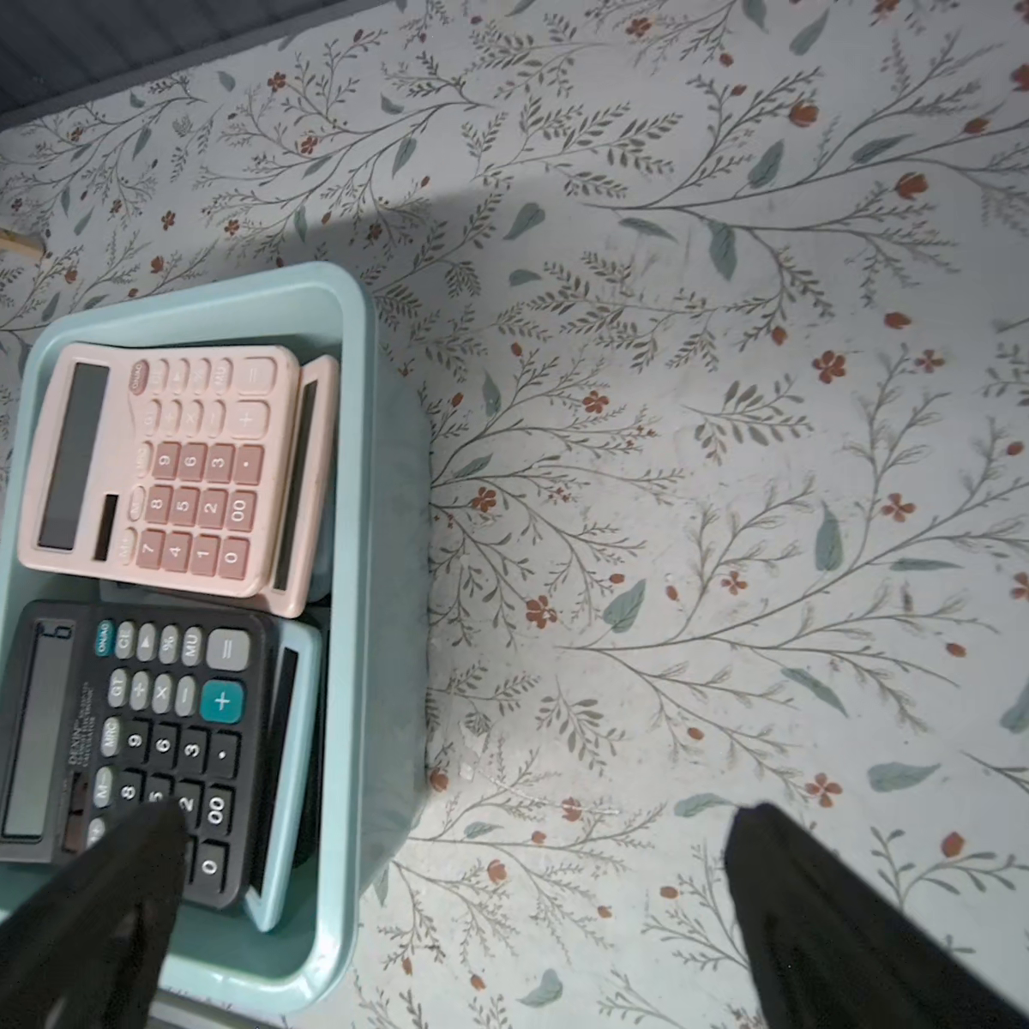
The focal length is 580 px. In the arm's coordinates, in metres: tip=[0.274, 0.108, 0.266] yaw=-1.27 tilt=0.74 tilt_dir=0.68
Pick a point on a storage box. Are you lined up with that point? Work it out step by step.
Storage box: pixel (232, 966)
Going straight down, the gripper lands at: (606, 696)
Offset right in the image ≈ -0.137 m
Offset up in the image ≈ -0.090 m
Image right, in the arm's axes = (cos(yaw), sin(yaw)) = (cos(-1.27), sin(-1.27)) = (0.296, -0.955)
Image up, in the arm's axes = (-sin(yaw), cos(yaw)) = (0.955, 0.296)
Move = offset right * image right + offset up * image up = -0.137 * (0.296, -0.955) + (-0.090) * (0.955, 0.296) = (-0.127, 0.104) m
Target = tip + move = (0.274, 0.108) + (-0.127, 0.104) = (0.147, 0.212) m
Distance to move = sqrt((-0.127)^2 + 0.104^2) = 0.164 m
Lined up (within 0.02 m)? 0.164 >= 0.02, so no
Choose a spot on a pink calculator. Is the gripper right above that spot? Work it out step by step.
Pink calculator: pixel (181, 452)
Going straight down, the gripper lands at: (606, 696)
Offset right in the image ≈ -0.199 m
Offset up in the image ≈ 0.116 m
Image right, in the arm's axes = (cos(yaw), sin(yaw)) = (cos(-1.27), sin(-1.27)) = (0.296, -0.955)
Image up, in the arm's axes = (-sin(yaw), cos(yaw)) = (0.955, 0.296)
Move = offset right * image right + offset up * image up = -0.199 * (0.296, -0.955) + 0.116 * (0.955, 0.296) = (0.052, 0.224) m
Target = tip + move = (0.274, 0.108) + (0.052, 0.224) = (0.326, 0.332) m
Distance to move = sqrt(0.052^2 + 0.224^2) = 0.230 m
Lined up (within 0.02 m)? 0.230 >= 0.02, so no
